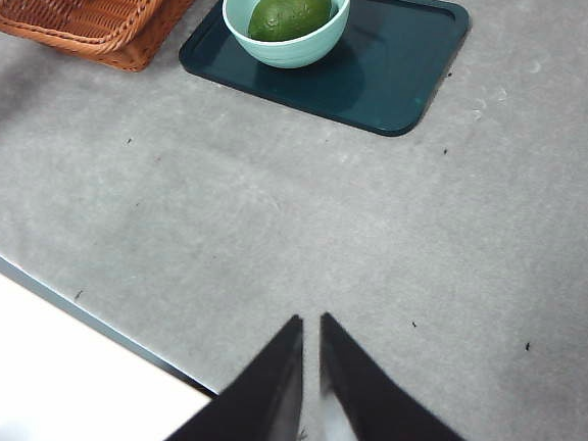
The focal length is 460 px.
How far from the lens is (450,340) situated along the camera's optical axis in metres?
0.32

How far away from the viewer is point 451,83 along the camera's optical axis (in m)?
0.42

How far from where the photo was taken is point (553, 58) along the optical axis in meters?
0.41

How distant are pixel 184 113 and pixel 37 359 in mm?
253

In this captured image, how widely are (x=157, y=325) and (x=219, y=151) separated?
0.544ft

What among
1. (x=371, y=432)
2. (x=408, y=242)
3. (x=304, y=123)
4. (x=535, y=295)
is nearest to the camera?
(x=371, y=432)

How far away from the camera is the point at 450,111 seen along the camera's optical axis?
1.327 feet

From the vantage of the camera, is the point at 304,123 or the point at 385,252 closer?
the point at 385,252

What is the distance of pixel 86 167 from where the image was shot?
455 mm

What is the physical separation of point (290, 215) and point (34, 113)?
319mm

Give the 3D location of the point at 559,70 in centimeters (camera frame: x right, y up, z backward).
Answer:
(23.5, 13.3, -40.1)

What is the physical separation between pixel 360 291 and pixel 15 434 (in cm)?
27.5

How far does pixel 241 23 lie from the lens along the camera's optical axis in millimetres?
435

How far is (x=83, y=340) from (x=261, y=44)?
0.928 feet

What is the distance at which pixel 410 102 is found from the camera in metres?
0.41

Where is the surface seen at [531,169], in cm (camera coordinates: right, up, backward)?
(19.0, 4.1, -36.4)

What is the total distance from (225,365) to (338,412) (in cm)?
26.7

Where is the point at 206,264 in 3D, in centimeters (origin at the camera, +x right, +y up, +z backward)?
(-7.2, -3.7, -38.2)

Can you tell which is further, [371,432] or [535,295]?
[535,295]

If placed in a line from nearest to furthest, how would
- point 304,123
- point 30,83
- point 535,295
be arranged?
point 535,295 < point 304,123 < point 30,83

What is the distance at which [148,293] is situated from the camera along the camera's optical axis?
0.38 metres

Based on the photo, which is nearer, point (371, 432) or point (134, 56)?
point (371, 432)

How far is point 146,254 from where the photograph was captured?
39.7 cm
